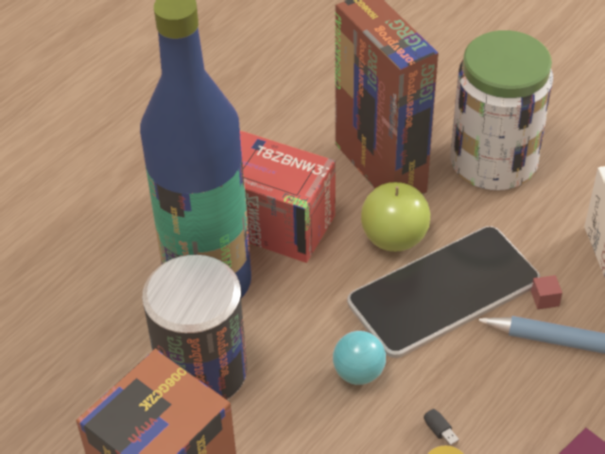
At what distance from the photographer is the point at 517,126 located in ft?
3.587

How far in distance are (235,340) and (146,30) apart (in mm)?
469

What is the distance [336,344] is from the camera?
101.5 cm

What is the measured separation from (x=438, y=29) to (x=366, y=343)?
0.440 m

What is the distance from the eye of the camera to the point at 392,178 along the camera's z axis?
112.0 centimetres

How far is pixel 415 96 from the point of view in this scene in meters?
1.055

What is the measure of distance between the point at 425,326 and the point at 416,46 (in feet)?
0.760

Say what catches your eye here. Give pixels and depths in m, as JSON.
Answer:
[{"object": "cube", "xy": [546, 292], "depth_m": 1.057}, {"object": "jar", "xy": [500, 109], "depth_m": 1.078}]

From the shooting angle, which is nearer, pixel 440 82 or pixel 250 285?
pixel 250 285

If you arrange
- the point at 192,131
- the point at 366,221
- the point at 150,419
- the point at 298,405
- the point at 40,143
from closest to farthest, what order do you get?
the point at 150,419 < the point at 192,131 < the point at 298,405 < the point at 366,221 < the point at 40,143

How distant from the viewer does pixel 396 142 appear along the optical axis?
1083 millimetres

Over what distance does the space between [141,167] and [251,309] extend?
20.1 centimetres

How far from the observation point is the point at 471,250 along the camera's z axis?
43.47 inches

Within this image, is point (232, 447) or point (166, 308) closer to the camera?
point (232, 447)

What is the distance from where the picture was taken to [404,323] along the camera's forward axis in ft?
3.457

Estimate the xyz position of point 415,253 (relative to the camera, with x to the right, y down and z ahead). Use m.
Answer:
(0.100, 0.023, 1.114)

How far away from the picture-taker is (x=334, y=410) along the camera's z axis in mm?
1009

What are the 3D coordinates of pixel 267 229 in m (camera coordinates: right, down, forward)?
(-0.030, 0.002, 1.097)
